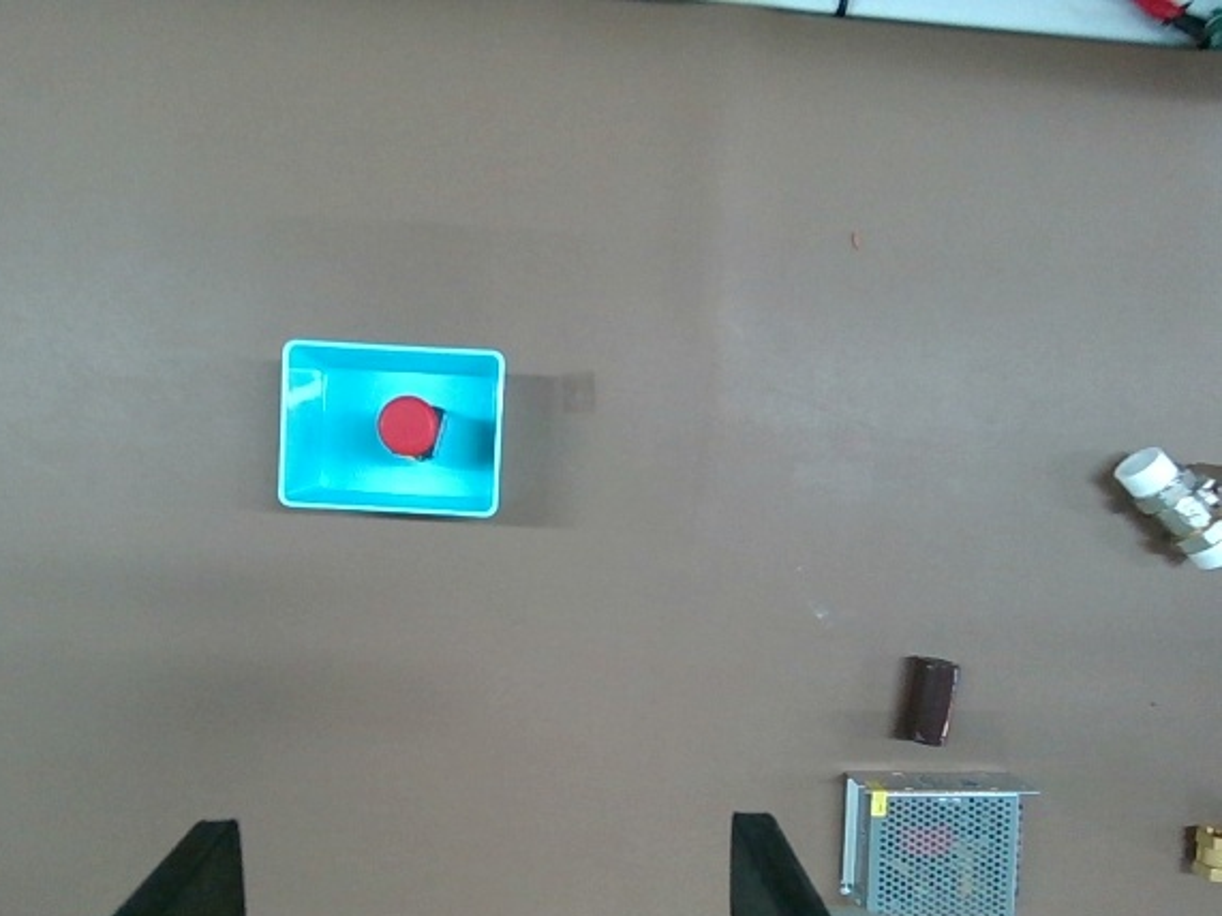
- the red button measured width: 39 millimetres.
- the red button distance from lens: 525 millimetres.
